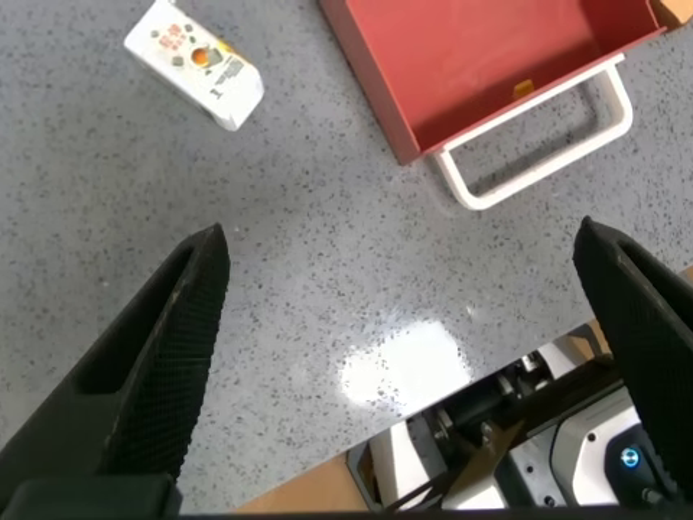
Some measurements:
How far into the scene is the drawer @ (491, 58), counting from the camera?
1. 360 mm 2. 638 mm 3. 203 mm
1
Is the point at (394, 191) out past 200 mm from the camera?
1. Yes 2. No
1
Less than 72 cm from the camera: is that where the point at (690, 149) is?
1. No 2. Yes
2
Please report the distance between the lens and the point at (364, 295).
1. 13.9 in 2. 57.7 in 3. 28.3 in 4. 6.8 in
1
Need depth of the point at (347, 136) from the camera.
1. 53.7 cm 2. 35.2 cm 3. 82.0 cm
2
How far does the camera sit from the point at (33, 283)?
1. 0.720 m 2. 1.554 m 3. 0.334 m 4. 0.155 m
3
